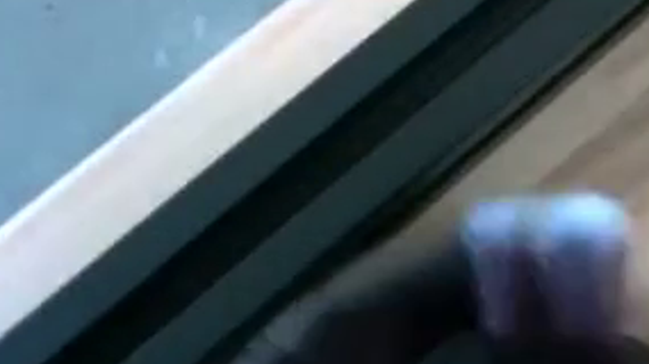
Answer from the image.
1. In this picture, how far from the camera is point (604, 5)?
approx. 10.2 centimeters
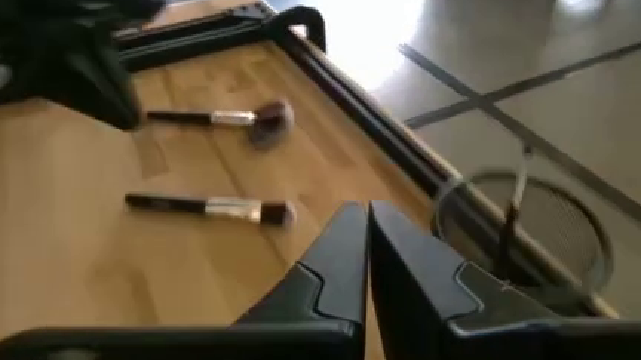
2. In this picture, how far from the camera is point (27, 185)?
approx. 43.2 centimeters
